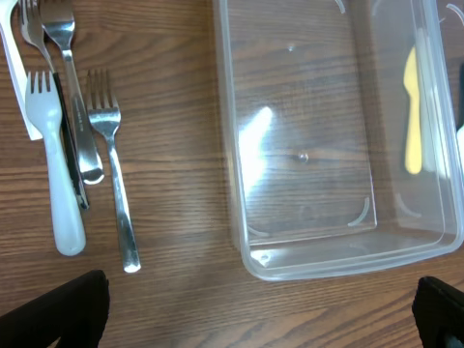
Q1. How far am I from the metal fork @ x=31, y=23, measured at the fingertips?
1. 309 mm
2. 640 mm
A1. 1.

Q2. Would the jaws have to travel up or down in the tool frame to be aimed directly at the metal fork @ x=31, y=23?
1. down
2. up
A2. 2.

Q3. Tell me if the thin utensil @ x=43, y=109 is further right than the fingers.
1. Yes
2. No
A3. 2.

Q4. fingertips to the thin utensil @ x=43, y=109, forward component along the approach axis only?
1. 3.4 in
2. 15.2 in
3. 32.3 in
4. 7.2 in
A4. 4.

